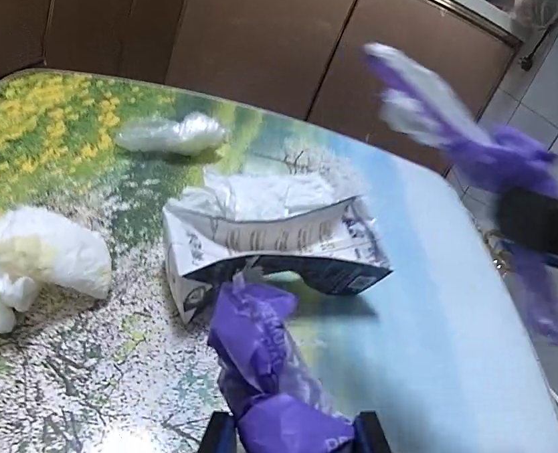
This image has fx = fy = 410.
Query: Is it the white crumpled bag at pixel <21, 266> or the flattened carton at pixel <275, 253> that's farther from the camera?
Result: Of the white crumpled bag at pixel <21, 266> and the flattened carton at pixel <275, 253>, the one farther from the camera is the flattened carton.
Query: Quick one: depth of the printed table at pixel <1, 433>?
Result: The printed table at pixel <1, 433> appears at a camera distance of 4.9 in.
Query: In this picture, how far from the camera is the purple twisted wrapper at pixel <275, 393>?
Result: From the viewpoint of this photo, the purple twisted wrapper at pixel <275, 393> is 4.2 in away.
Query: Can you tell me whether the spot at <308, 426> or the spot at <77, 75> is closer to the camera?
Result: The nearer to the camera, of the spot at <308, 426> and the spot at <77, 75>, is the spot at <308, 426>.
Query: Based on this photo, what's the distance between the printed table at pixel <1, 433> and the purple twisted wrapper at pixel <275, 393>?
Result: A straight line from the printed table at pixel <1, 433> to the purple twisted wrapper at pixel <275, 393> would be 4.7 in long.
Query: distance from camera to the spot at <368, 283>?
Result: From the lens, the spot at <368, 283> is about 9.8 in away.
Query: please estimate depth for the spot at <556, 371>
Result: Relative to the camera, the spot at <556, 371> sits at a depth of 23.9 in.
